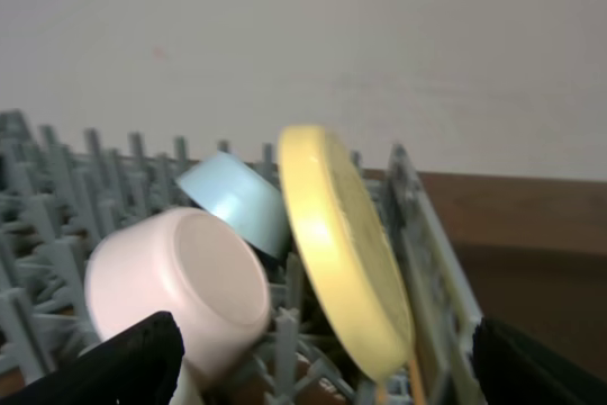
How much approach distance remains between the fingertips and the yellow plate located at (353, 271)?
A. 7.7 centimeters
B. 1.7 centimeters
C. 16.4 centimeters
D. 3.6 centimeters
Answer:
A.
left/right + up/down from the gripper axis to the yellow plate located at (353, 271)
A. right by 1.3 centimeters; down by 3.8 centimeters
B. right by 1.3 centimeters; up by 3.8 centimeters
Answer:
A.
